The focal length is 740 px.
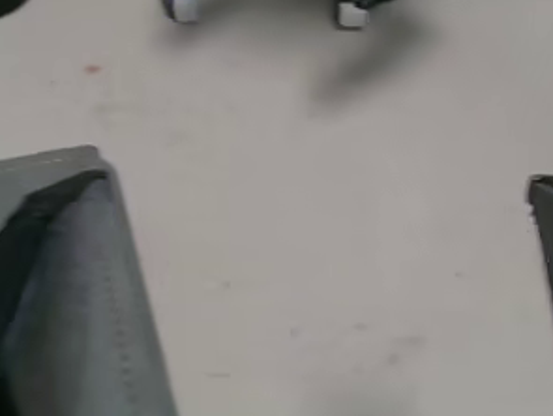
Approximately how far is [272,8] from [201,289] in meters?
0.170

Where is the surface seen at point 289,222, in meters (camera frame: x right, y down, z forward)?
(0.004, 0.004, 0.233)

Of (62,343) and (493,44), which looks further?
(493,44)

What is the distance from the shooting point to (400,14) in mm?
330

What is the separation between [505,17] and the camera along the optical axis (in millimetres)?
328

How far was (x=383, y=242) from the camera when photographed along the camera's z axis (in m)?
0.226

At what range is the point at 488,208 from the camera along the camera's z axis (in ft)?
0.779

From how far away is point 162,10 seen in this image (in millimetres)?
334

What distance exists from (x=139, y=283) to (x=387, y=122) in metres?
0.122

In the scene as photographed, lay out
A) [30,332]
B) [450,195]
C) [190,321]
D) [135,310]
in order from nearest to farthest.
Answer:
1. [30,332]
2. [135,310]
3. [190,321]
4. [450,195]

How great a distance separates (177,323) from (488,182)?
11.3 centimetres

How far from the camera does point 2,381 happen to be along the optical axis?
75 millimetres

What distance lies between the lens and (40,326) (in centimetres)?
8.7

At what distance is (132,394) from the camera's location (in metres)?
0.160

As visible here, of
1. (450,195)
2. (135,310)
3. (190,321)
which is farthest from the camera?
(450,195)

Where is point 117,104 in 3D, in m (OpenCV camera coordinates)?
(-0.062, -0.040, 0.279)

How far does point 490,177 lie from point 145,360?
13.6 centimetres

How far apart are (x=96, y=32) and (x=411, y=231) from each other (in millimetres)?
173

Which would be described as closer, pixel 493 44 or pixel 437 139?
pixel 437 139

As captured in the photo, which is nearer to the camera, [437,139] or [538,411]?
[538,411]

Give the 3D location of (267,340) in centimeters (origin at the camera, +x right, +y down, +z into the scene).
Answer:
(-0.3, 3.5, 20.1)

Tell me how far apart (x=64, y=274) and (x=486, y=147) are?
193 millimetres

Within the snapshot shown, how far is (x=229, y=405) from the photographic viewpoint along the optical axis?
18.7 cm
